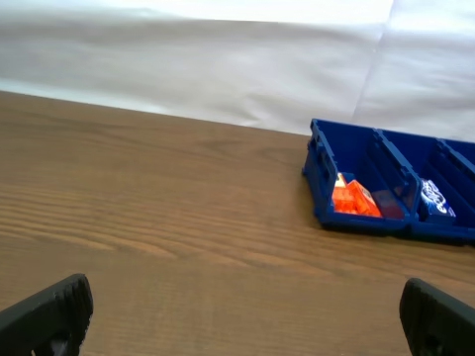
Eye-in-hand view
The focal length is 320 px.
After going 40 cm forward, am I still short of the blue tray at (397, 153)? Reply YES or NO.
NO.
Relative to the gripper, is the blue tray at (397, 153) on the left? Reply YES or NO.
NO.
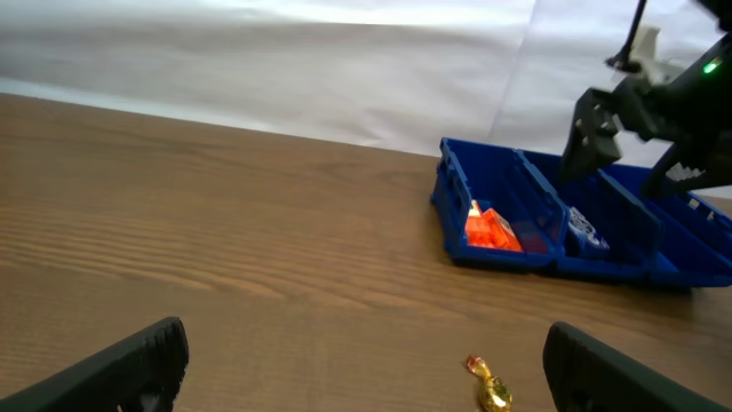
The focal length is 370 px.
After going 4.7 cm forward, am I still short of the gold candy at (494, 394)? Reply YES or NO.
YES.
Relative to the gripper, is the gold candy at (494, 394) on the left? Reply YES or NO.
NO.
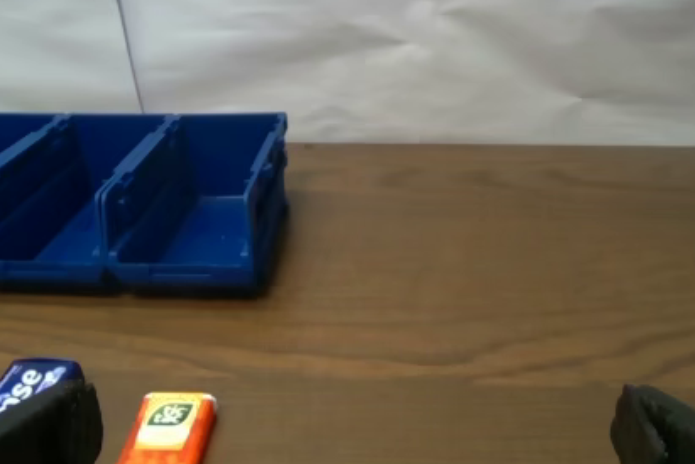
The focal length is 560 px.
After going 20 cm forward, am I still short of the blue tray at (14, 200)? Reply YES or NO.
YES.
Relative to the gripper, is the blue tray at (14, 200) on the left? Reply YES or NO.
YES.
